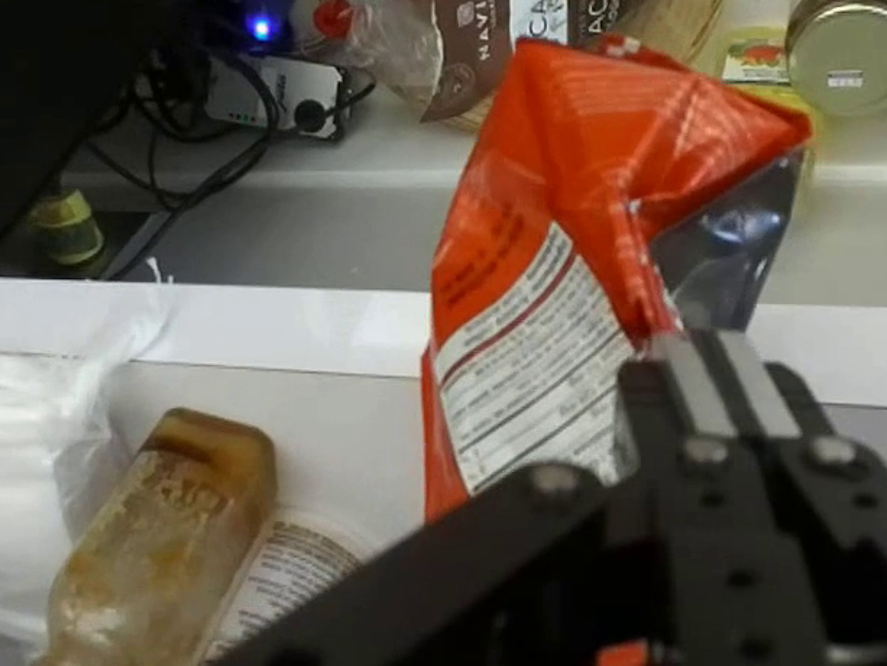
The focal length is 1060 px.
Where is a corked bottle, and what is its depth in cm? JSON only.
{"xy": [158, 558], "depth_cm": 31.3}
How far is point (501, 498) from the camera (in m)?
0.118
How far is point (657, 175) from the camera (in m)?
0.191
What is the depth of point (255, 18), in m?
0.776
